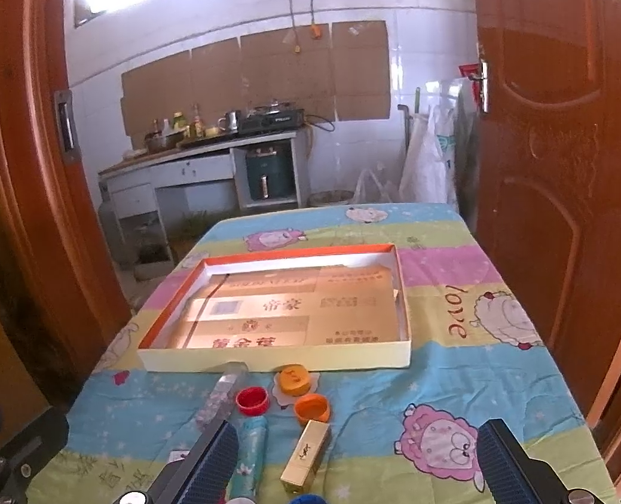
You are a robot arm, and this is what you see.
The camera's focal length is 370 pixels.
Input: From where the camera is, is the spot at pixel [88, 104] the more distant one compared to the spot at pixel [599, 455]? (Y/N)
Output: Y
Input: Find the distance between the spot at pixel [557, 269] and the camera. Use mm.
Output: 695 mm
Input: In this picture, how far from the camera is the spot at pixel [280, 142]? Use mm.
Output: 1914 mm
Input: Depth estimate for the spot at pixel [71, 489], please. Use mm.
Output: 236 mm
